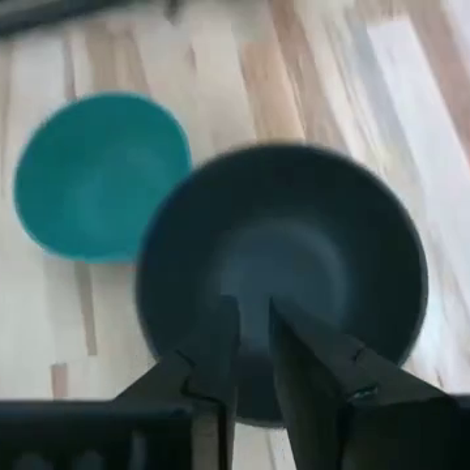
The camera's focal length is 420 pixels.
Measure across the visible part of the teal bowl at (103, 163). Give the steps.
Actual size ≈ 14.6 cm
Opposite edges: (49, 250), (146, 98)
Size in pixels = √((146 − 49)² + (250 − 98)²) = 180 px
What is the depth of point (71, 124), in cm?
36.8
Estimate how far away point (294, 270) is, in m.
0.273
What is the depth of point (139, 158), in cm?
39.1
